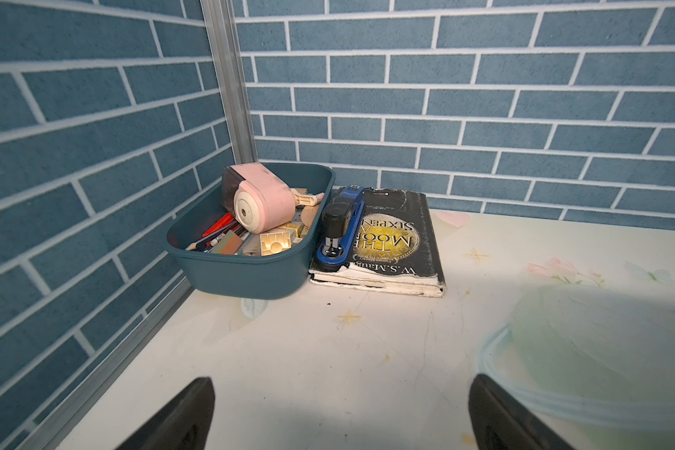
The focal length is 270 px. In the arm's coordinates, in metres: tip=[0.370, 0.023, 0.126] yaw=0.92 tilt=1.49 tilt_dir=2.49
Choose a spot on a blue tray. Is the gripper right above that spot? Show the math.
Blue tray: pixel (252, 271)
Where the gripper would land: below the image
Offset right in the image: about -0.083 m
Offset up in the image: about 0.143 m
Image right, in the arm's axes = (cos(yaw), sin(yaw)) = (cos(0.92), sin(0.92)) = (0.606, 0.796)
Image up, in the arm's axes = (-sin(yaw), cos(yaw)) = (-0.796, 0.606)
Move = offset right * image right + offset up * image up = -0.083 * (0.606, 0.796) + 0.143 * (-0.796, 0.606) = (-0.164, 0.021) m
Target = tip + move = (0.370, 0.023) + (-0.164, 0.021) = (0.206, 0.044) m
Length of the move = sqrt((-0.164)^2 + 0.021^2) = 0.165 m
Lined up (within 0.02 m)? 0.165 >= 0.02, so no
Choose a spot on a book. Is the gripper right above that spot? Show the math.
Book: pixel (396, 237)
Where the gripper would land: below the image
Offset right in the image: about 0.074 m
Offset up in the image: about 0.232 m
Image right, in the arm's axes = (cos(yaw), sin(yaw)) = (cos(0.92), sin(0.92)) = (0.606, 0.796)
Image up, in the arm's axes = (-sin(yaw), cos(yaw)) = (-0.796, 0.606)
Move = offset right * image right + offset up * image up = 0.074 * (0.606, 0.796) + 0.232 * (-0.796, 0.606) = (-0.140, 0.199) m
Target = tip + move = (0.370, 0.023) + (-0.140, 0.199) = (0.230, 0.222) m
Length of the move = sqrt((-0.140)^2 + 0.199^2) = 0.243 m
Lined up (within 0.02 m)? 0.243 >= 0.02, so no
